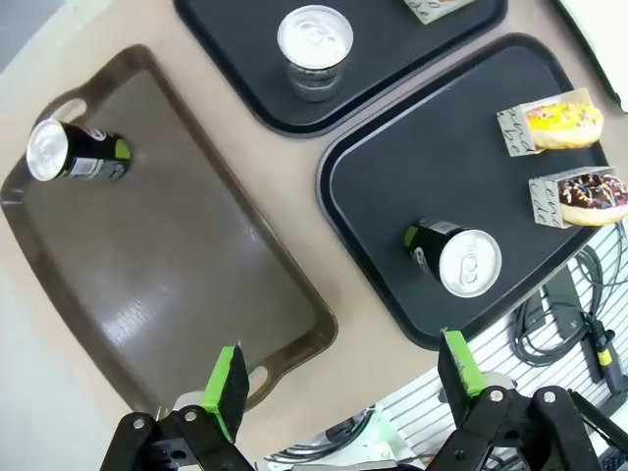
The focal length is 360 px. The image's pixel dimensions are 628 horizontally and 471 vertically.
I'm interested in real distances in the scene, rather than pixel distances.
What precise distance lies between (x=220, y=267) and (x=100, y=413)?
0.268 meters

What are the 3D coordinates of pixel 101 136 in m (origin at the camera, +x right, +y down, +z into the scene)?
(-0.196, -0.102, 0.292)

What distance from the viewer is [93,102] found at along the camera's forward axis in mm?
323

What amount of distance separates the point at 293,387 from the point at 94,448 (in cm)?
31.4

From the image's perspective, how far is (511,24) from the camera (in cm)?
33.2

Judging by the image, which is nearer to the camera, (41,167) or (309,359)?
(41,167)

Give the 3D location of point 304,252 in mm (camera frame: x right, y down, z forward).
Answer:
(-2, 10, 359)

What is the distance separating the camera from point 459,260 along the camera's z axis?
244 mm

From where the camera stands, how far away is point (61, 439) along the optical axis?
1.236 ft

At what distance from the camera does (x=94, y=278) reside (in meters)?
0.350

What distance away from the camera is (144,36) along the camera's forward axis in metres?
0.311

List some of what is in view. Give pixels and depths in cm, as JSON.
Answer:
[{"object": "cans", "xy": [75, 156], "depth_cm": 24.6}]

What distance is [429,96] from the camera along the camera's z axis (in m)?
0.348

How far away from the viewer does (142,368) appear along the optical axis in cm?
37.4

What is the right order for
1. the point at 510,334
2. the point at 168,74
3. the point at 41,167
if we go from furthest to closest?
the point at 510,334
the point at 168,74
the point at 41,167

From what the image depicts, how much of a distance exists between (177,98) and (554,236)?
1.576 feet

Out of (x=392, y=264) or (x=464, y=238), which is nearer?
(x=464, y=238)

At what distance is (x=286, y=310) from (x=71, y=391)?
1.016 feet
